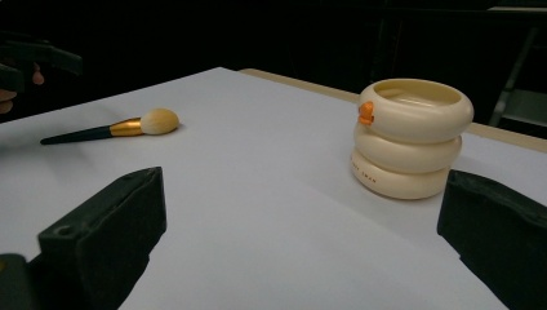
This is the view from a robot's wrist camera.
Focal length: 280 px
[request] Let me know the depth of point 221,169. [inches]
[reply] 13.4
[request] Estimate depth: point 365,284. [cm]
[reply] 20.6
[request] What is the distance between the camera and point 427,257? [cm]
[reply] 22.2
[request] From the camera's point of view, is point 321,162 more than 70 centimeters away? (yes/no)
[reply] No
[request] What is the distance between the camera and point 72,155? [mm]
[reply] 386
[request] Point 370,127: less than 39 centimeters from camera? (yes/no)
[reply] Yes
